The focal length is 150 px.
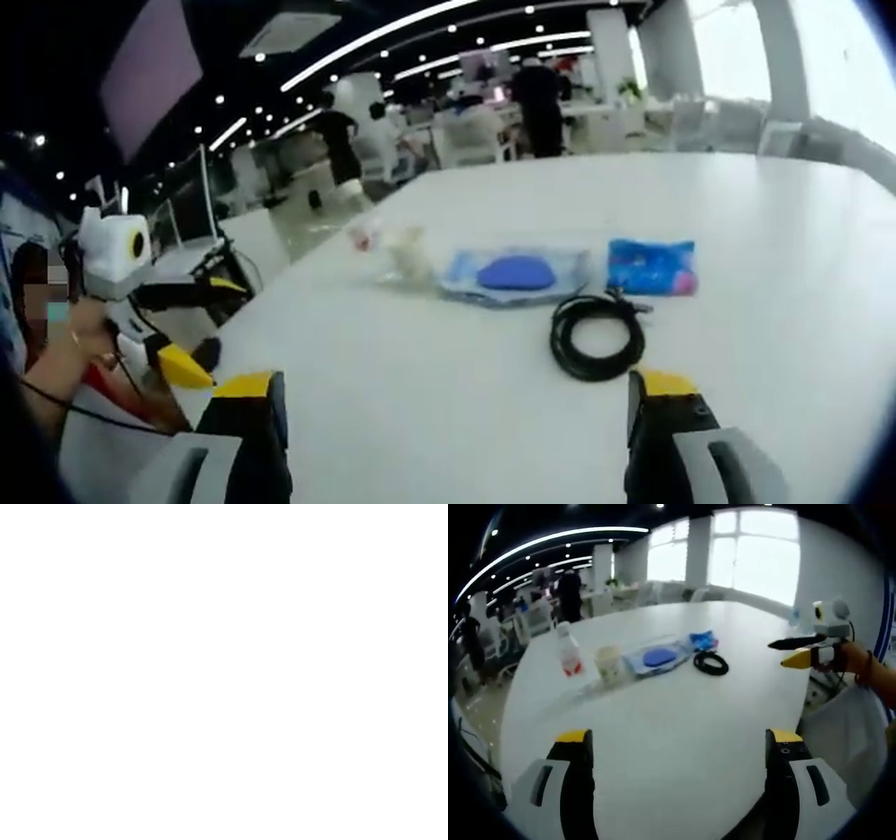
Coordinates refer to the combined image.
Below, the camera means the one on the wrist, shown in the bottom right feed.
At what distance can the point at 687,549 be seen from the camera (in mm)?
2509

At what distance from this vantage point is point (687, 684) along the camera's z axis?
1.208 feet

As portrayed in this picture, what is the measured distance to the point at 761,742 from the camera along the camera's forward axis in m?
0.231

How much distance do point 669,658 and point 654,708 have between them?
18.8cm

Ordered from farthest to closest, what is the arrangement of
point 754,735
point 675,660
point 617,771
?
1. point 675,660
2. point 754,735
3. point 617,771

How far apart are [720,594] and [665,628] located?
229.8cm

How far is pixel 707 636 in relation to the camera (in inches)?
21.97

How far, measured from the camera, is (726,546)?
194.9cm

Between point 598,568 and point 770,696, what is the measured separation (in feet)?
19.224

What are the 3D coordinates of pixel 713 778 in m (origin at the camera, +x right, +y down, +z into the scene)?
(0.056, 0.171, 0.181)

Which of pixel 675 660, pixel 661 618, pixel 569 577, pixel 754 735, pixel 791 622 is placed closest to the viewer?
pixel 754 735

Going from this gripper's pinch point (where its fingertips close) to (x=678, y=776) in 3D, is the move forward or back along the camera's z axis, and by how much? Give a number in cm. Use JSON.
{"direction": "forward", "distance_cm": 5.9}

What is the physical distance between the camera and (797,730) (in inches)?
9.42

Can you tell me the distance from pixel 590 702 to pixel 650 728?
0.516ft

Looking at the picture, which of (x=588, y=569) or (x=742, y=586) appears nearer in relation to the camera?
(x=742, y=586)

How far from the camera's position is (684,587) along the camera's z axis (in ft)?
8.098

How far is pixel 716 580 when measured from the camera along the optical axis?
2.447m

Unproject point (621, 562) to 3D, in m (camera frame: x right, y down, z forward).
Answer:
(-2.291, -4.298, 4.561)

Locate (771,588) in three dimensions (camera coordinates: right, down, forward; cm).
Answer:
(146.1, -124.4, 173.4)

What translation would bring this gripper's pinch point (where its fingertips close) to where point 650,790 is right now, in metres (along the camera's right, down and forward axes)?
(-0.038, 0.129, 0.036)

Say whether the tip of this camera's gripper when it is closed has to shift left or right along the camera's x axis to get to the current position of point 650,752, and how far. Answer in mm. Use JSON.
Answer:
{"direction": "left", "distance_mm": 43}

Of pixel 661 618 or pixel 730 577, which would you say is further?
pixel 730 577

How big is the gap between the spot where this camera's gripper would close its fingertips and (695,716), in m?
0.174

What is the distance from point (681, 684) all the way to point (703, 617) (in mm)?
678

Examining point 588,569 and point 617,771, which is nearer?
point 617,771

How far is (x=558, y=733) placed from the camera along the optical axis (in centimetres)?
20.8

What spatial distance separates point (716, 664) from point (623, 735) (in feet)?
1.091
